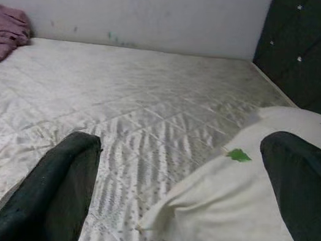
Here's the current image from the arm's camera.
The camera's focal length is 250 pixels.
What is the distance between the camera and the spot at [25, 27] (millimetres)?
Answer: about 1242 mm
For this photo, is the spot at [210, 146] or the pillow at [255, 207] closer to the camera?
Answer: the pillow at [255, 207]
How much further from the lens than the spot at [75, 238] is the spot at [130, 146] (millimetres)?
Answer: about 590 mm
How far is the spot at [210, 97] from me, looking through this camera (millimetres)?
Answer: about 971 mm
